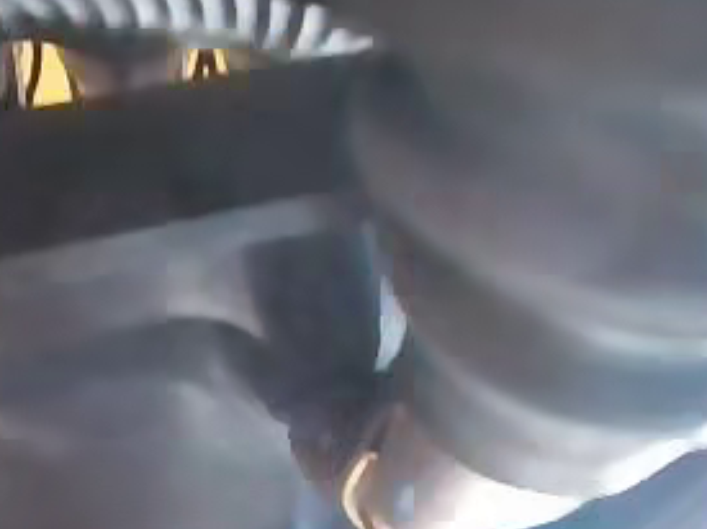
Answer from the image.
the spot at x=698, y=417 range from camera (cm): 7
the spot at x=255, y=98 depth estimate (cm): 9
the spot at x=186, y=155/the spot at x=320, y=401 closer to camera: spot at x=186, y=155
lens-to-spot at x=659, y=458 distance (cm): 7
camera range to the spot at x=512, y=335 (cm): 6
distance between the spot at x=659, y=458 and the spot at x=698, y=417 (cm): 1
